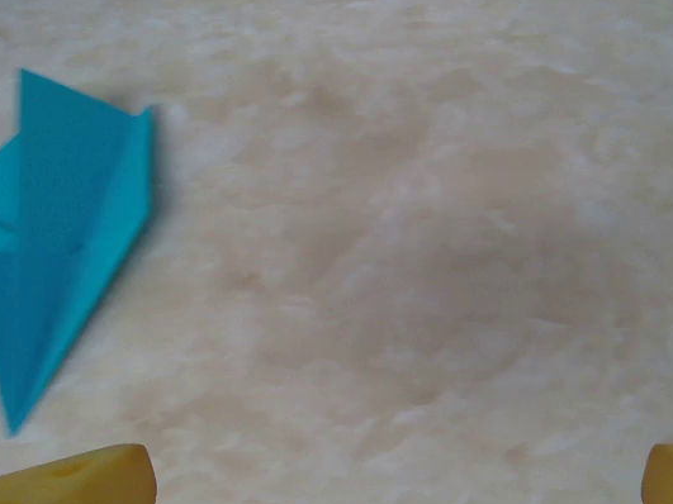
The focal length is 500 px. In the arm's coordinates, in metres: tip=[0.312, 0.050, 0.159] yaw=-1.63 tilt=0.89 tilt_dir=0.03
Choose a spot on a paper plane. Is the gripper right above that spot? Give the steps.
Paper plane: at (61, 226)
Spot straight below the gripper: (431, 494)
Gap right in the image ≈ -0.207 m
Gap up in the image ≈ 0.143 m
Image right, in the arm's axes = (cos(yaw), sin(yaw)) = (cos(-1.63), sin(-1.63)) = (-0.059, -0.998)
Image up, in the arm's axes = (-sin(yaw), cos(yaw)) = (0.998, -0.059)
Move = gap right × image right + gap up × image up = -0.207 × (-0.059, -0.998) + 0.143 × (0.998, -0.059) = (0.155, 0.198) m
Goal = tip + move = (0.312, 0.050) + (0.155, 0.198) = (0.467, 0.248) m
Length of the move = √(0.155² + 0.198²) = 0.251 m
Lined up (within 0.02 m)? 0.251 ≥ 0.02, so no
